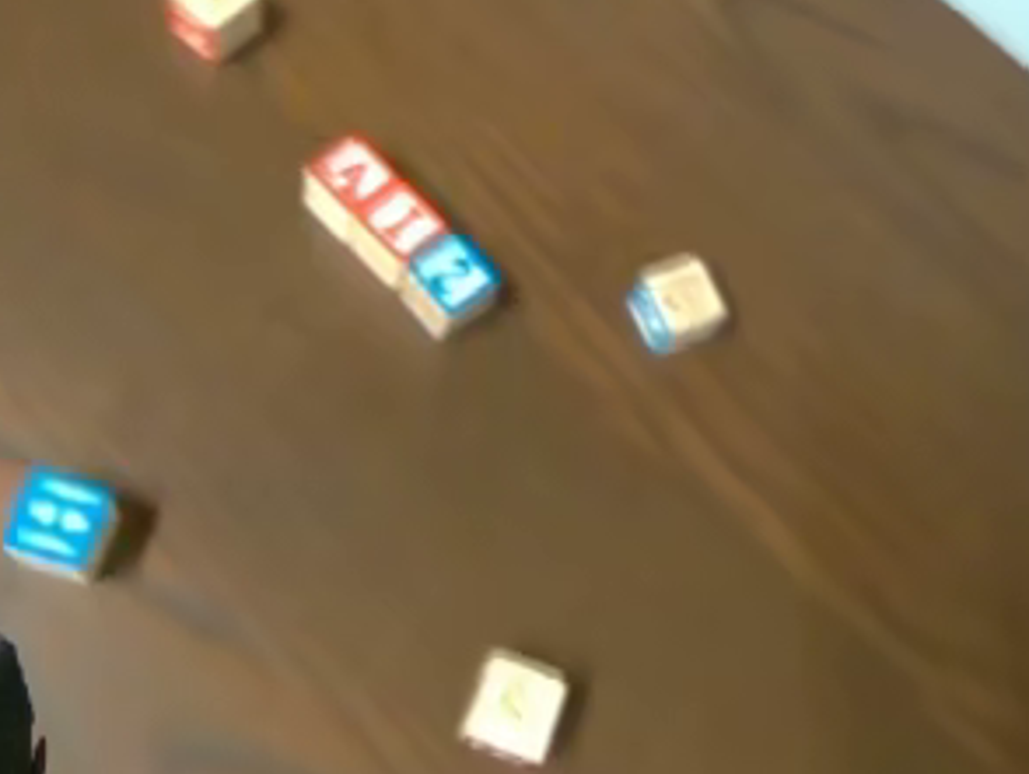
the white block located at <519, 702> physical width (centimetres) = 3.2
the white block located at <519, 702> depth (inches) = 16.9
